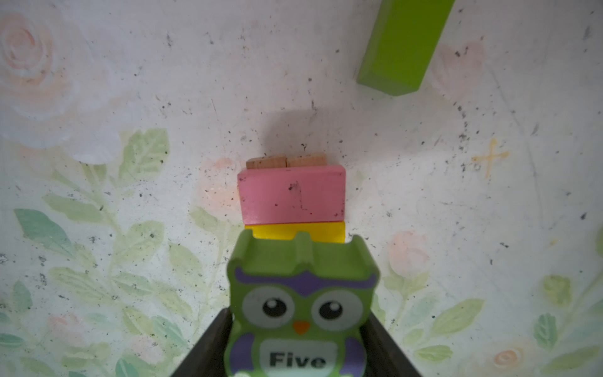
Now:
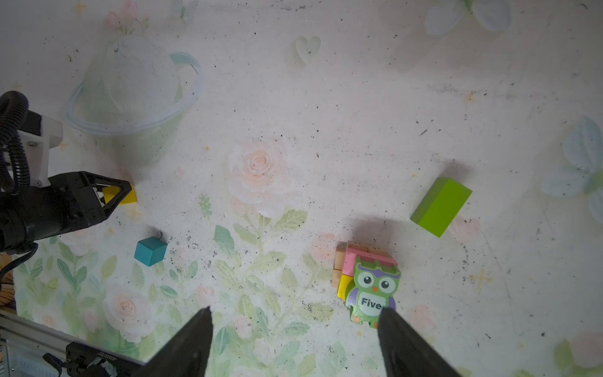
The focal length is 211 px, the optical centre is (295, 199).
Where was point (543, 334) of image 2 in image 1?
[583, 216]
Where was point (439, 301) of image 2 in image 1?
[429, 217]
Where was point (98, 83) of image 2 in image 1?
out of view
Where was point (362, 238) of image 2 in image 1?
[280, 148]
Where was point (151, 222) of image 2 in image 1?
out of view
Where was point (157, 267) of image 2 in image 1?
out of view
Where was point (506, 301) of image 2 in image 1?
[530, 183]
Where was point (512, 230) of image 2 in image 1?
[542, 46]
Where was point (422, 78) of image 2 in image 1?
out of view
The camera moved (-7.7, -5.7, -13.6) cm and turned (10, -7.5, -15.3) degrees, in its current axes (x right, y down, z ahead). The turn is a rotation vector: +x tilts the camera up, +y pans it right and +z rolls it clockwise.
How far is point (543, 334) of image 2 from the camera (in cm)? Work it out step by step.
Match in image 1: (583, 216)
Lens distortion: small, but non-square pixels can throw off triangulation
Depth by eye ~ 26.3 cm
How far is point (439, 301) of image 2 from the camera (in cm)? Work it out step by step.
Match in image 1: (429, 217)
Lens distortion: small, but non-square pixels can throw off triangulation
Depth by eye ~ 28.4 cm
